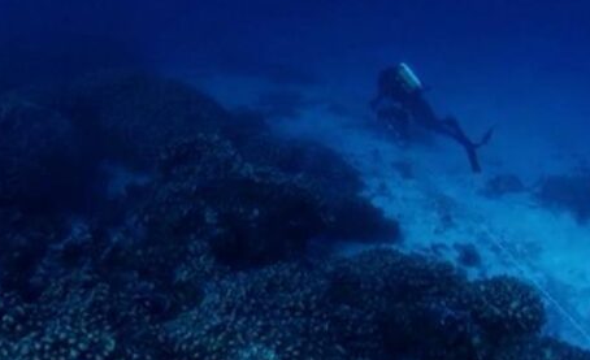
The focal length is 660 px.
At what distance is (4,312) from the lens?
24.4ft

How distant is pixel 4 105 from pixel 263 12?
39824 mm

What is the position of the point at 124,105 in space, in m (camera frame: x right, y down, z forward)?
(-5.14, -2.23, 19.45)

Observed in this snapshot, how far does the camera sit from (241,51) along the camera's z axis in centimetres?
4100

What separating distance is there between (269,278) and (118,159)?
29.9 ft

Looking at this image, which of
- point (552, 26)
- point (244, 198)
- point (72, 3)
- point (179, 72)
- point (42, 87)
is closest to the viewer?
point (244, 198)

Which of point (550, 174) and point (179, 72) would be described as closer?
point (550, 174)

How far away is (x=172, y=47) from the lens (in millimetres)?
41080

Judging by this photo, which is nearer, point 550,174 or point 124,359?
point 124,359

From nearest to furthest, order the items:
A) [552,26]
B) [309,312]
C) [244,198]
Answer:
[309,312] → [244,198] → [552,26]

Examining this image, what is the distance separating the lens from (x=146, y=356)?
731 cm

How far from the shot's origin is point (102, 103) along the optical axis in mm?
19821

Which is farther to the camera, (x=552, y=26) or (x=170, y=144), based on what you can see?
(x=552, y=26)

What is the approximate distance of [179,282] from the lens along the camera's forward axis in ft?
36.0

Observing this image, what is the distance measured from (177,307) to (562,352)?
18.6 feet

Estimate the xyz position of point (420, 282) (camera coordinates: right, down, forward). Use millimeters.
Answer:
(1999, 1652, 11057)

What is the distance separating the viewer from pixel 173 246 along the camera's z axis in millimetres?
11689

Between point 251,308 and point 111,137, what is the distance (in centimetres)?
1074

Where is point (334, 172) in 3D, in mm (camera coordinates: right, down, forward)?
(1115, -230, 19308)

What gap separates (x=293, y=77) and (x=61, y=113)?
17328 millimetres

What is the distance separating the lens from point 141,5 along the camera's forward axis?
52.2m

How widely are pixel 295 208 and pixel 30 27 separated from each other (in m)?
36.9

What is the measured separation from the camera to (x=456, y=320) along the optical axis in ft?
33.3
